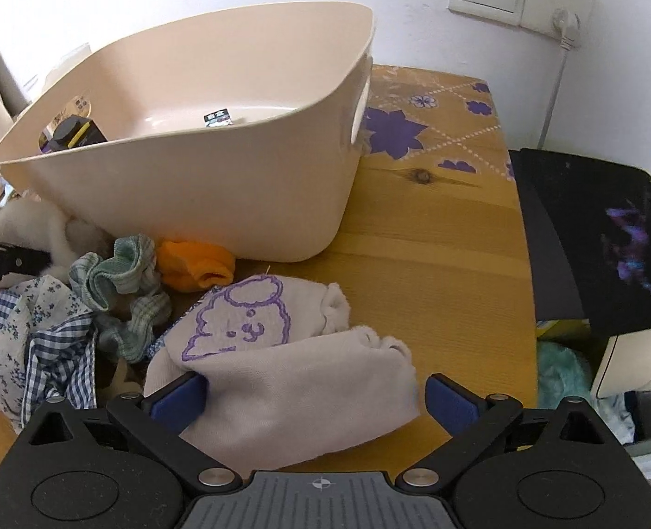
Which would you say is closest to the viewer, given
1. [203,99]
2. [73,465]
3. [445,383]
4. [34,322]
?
[73,465]

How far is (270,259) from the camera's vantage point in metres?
0.219

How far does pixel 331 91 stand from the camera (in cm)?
13.3

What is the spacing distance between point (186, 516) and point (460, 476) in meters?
0.051

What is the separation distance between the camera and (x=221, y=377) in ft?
0.374

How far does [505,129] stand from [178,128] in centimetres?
39.7

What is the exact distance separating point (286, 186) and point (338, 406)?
0.097 metres

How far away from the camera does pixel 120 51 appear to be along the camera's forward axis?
27.4 centimetres

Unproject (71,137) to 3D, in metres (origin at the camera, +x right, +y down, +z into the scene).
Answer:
(-0.173, -0.094, 0.187)

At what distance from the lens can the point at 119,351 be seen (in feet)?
0.580

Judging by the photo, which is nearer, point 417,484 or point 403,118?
point 417,484

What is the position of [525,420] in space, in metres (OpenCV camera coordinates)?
(0.055, 0.040, 0.078)

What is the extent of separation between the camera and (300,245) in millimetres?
206

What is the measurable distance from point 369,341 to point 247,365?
0.151 ft

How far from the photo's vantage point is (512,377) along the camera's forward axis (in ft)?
0.584

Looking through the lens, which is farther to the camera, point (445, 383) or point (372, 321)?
point (372, 321)

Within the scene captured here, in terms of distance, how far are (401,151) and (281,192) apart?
16.0 centimetres

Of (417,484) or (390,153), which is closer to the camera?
(417,484)

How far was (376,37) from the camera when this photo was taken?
0.352 metres

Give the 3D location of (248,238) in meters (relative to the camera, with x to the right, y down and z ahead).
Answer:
(-0.043, -0.015, 0.199)

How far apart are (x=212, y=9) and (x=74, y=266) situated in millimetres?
362

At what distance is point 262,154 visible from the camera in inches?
5.40

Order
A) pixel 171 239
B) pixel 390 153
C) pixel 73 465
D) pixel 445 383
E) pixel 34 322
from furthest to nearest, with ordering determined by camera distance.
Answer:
1. pixel 390 153
2. pixel 171 239
3. pixel 34 322
4. pixel 445 383
5. pixel 73 465
